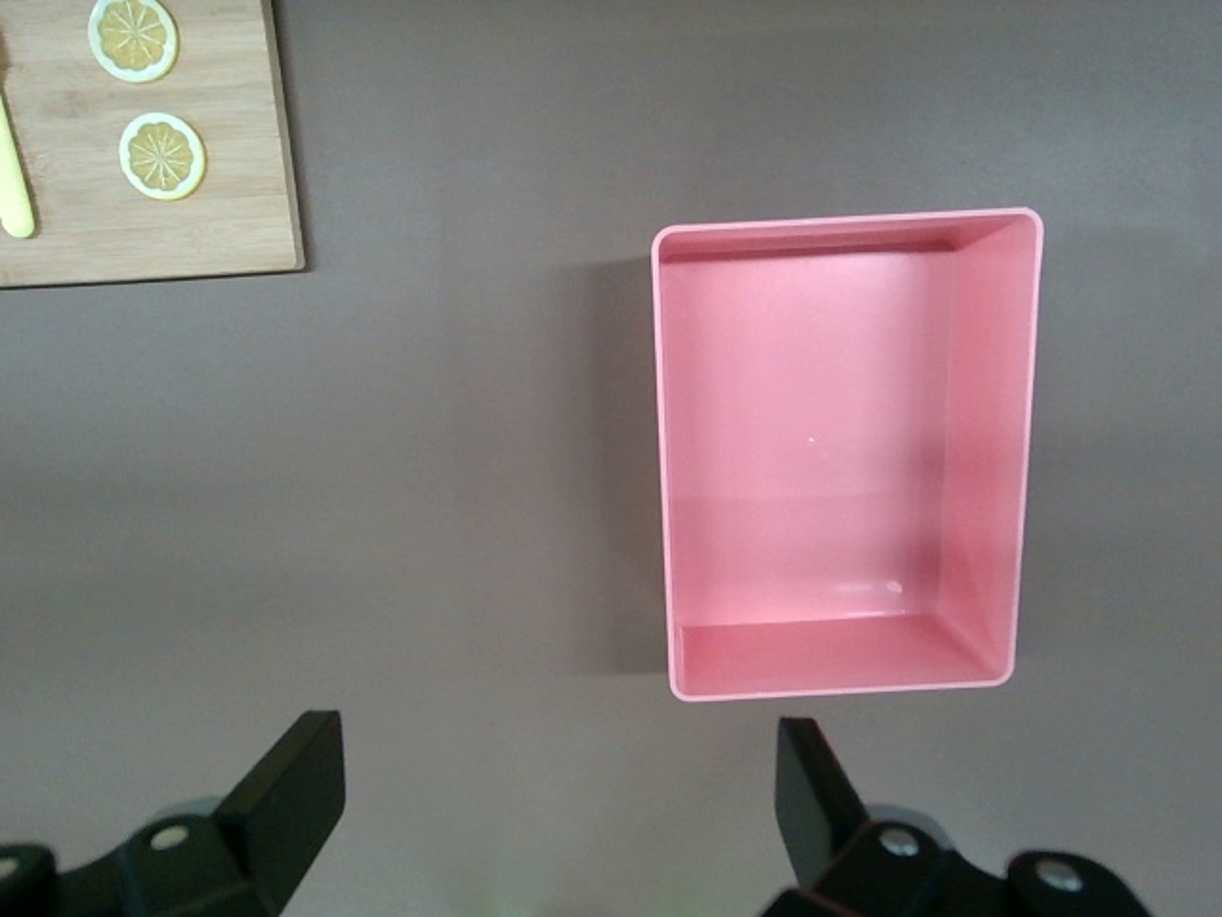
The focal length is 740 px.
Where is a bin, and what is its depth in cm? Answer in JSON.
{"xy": [841, 459], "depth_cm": 58.1}
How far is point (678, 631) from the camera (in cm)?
59.9
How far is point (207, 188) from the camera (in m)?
0.529
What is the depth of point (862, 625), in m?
0.595
